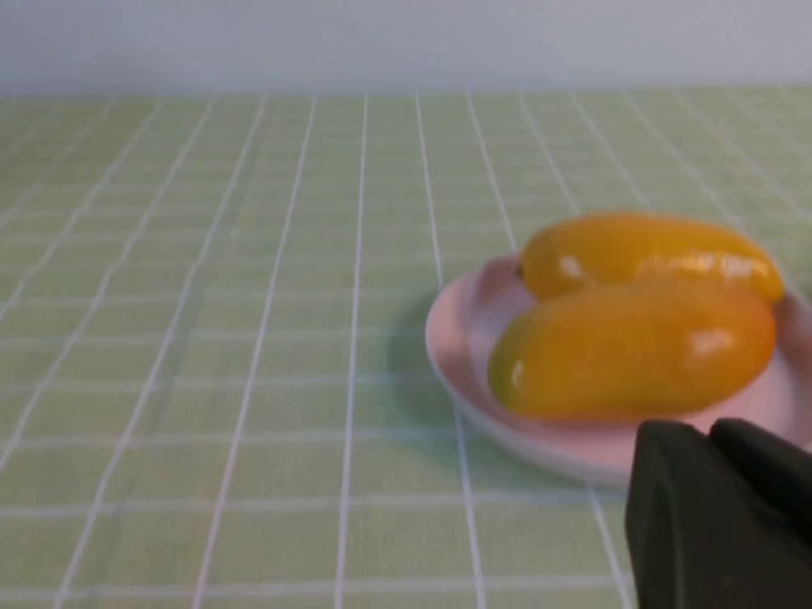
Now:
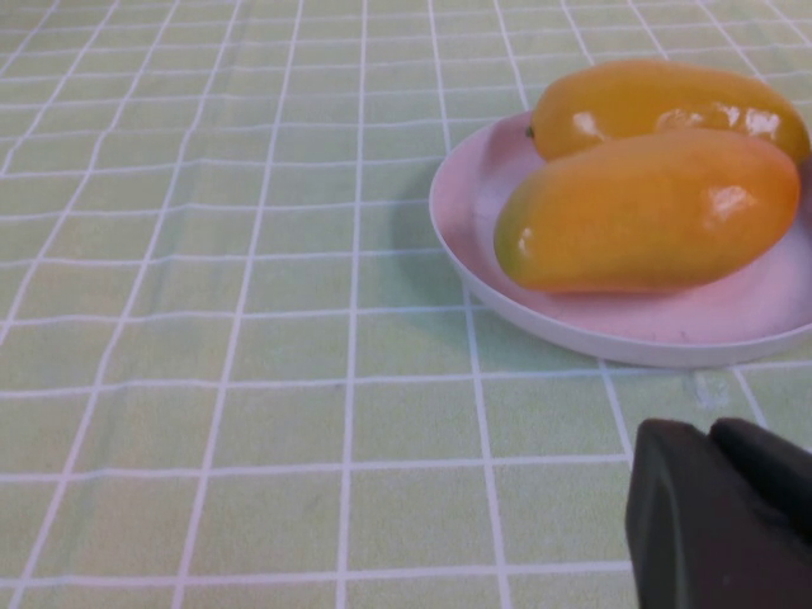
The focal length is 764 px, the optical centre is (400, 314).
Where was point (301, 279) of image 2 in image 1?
[298, 403]
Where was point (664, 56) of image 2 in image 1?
[639, 201]
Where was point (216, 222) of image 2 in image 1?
[218, 348]
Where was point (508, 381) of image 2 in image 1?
[500, 504]
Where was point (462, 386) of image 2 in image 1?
[454, 507]
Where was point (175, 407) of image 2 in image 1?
[171, 529]
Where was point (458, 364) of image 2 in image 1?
[450, 486]
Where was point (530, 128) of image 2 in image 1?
[520, 269]
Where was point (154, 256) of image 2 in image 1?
[156, 382]
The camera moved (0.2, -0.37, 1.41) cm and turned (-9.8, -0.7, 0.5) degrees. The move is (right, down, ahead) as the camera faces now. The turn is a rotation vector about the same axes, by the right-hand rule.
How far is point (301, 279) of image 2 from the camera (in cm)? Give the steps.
In image 1: (298, 403)
Lens distortion: small
Corrected for the turn = (298, 403) rotated by (9.8, 0.7, -0.5) degrees = (308, 273)
Disparity in x = 308 - 301 = 7 px, too small to triangulate
Estimated depth: about 33.4 cm
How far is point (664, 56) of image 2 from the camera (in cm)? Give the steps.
In image 1: (639, 201)
Lens distortion: small
Corrected for the turn = (639, 201) rotated by (9.8, 0.7, -0.5) degrees = (658, 60)
Disparity in x = 658 - 664 = -6 px, too small to triangulate
Estimated depth: about 47.4 cm
